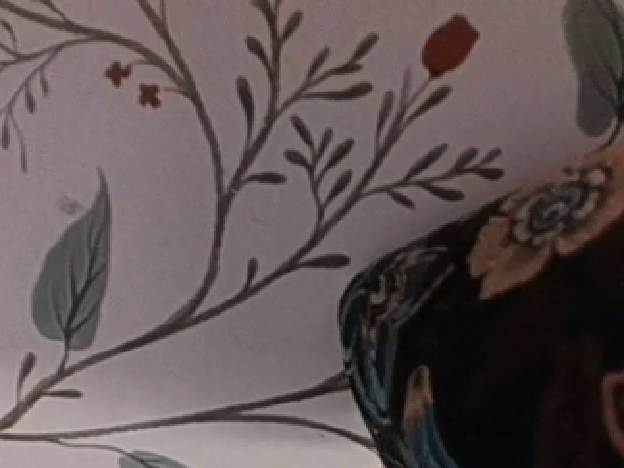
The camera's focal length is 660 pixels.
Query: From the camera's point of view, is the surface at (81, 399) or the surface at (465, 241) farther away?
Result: It's the surface at (81, 399).
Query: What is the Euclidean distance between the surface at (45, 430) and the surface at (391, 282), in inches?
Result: That's roughly 3.0 inches.
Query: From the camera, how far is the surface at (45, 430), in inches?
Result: Its depth is about 4.8 inches.
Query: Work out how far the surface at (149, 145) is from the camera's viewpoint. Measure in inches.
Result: Its depth is about 4.2 inches.
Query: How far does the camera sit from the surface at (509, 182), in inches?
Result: That's 3.9 inches.
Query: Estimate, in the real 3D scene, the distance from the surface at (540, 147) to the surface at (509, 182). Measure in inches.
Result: Best guess: 0.3 inches.
